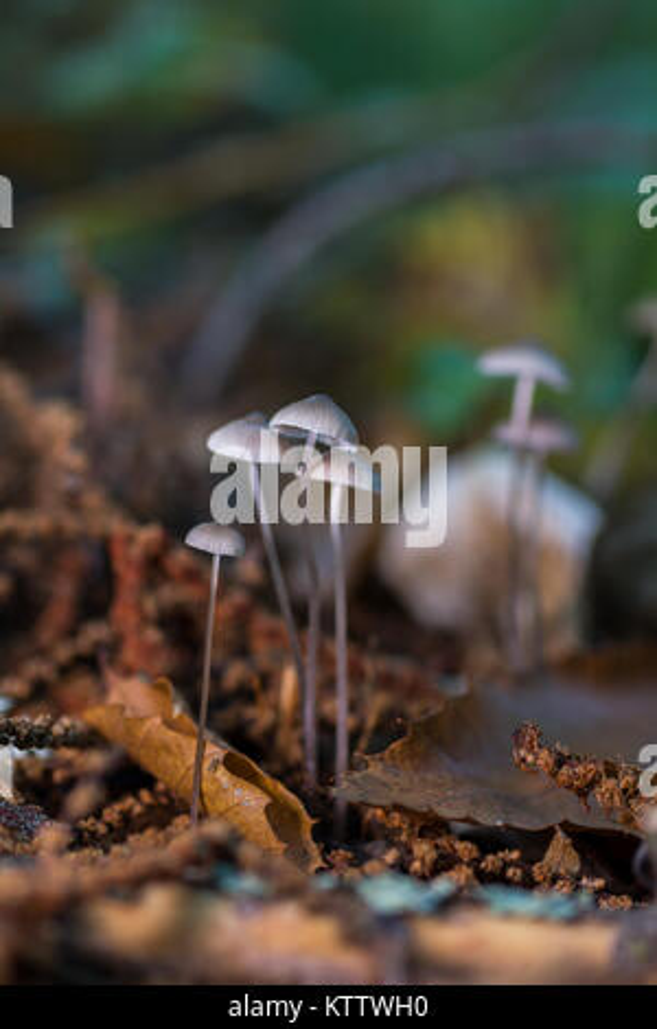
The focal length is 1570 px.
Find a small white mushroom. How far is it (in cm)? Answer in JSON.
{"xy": [323, 434], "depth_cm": 21.7}
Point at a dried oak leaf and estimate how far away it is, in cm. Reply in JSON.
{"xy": [222, 767], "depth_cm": 20.2}
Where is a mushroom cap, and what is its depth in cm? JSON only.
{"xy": [524, 364], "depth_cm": 27.4}
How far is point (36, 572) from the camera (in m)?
0.275
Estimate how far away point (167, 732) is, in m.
0.209
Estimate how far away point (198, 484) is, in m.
0.317
